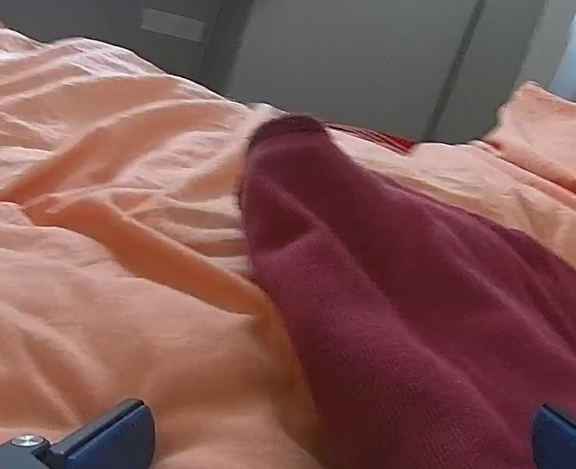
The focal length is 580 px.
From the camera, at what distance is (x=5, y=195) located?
30.8 centimetres

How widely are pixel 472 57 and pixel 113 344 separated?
1.97 metres

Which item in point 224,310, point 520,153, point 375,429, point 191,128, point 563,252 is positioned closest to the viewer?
point 375,429

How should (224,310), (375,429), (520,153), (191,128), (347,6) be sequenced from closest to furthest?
(375,429), (224,310), (191,128), (520,153), (347,6)

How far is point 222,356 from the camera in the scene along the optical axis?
174mm

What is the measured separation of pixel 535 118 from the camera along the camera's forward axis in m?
0.90

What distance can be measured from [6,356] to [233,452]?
2.73 inches

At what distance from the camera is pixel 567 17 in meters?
1.78

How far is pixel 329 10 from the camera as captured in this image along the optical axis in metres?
1.71

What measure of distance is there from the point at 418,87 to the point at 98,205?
1.79 meters

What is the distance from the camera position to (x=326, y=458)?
0.508 ft

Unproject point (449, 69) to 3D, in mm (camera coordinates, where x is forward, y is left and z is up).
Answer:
(1901, -538, 568)

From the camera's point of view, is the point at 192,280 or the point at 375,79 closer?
the point at 192,280

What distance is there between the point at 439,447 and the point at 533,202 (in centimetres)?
40.5

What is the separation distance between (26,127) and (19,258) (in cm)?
21.9

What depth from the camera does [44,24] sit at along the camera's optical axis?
1952 mm

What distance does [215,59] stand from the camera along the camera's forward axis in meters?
1.98

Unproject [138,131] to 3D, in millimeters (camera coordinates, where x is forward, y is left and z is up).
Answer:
(446, 118, 81)

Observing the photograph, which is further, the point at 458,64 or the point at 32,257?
the point at 458,64

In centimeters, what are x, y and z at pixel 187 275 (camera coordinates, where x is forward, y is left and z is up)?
(21.8, 3.8, -1.5)

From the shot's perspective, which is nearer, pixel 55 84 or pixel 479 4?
pixel 55 84

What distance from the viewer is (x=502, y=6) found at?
184.4 cm
